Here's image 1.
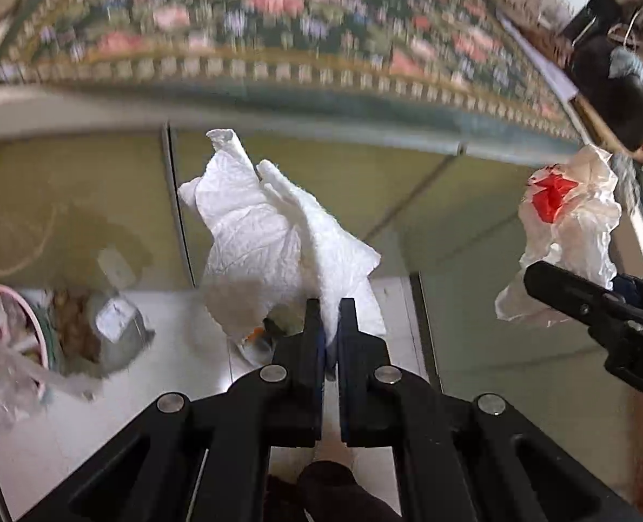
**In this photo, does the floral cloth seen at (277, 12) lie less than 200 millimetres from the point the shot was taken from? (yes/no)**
no

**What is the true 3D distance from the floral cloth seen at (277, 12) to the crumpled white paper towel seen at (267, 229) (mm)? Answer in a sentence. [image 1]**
Taking depth into account, the floral cloth seen at (277, 12) and the crumpled white paper towel seen at (267, 229) are 242 millimetres apart.

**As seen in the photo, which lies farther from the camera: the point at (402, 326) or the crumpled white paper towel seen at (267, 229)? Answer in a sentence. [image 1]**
Ranking the point at (402, 326) and the crumpled white paper towel seen at (267, 229) by depth, the farther comes out as the point at (402, 326).

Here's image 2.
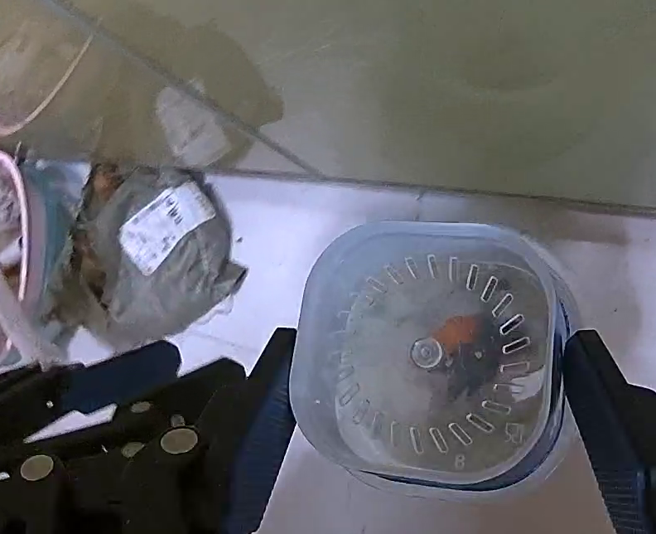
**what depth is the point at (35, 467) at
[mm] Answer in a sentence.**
The image puts the point at (35, 467) at a depth of 72 millimetres.

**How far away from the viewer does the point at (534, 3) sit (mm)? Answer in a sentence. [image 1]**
From the lens, the point at (534, 3) is about 393 millimetres away.

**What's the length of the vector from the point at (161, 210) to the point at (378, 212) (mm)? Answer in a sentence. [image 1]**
The point at (161, 210) and the point at (378, 212) are 325 millimetres apart.

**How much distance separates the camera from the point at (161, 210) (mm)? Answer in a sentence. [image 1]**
The scene depth at the point at (161, 210) is 401 millimetres.

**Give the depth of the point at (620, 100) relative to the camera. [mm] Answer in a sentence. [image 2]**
The point at (620, 100) sits 190 millimetres from the camera.

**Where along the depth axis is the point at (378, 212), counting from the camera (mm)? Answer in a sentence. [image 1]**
From where the picture was taken, the point at (378, 212) is about 517 millimetres away.

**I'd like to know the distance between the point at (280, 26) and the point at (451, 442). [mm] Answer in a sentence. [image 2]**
The real-world distance between the point at (280, 26) and the point at (451, 442) is approximately 177 millimetres.

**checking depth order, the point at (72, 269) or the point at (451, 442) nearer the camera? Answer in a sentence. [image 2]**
The point at (72, 269) and the point at (451, 442) differ in depth, and the closer of them is the point at (451, 442).

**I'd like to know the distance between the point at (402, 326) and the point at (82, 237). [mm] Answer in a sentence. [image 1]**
Measured point to point, the point at (402, 326) and the point at (82, 237) are 910 millimetres apart.

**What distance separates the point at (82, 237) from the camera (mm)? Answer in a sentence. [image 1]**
Judging by eye, the point at (82, 237) is 431 millimetres from the camera.

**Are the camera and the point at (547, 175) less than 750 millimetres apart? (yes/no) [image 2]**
yes

